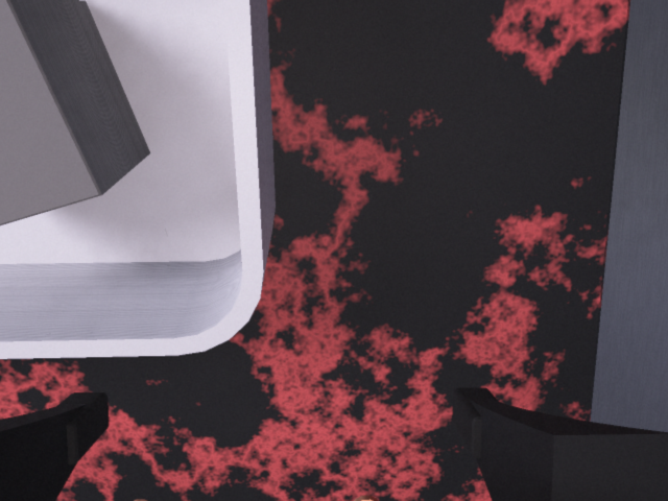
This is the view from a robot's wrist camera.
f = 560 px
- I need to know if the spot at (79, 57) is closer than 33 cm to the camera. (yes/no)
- Yes.
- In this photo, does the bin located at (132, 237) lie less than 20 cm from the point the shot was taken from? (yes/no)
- No.
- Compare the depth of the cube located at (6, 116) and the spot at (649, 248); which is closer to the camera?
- The cube located at (6, 116).
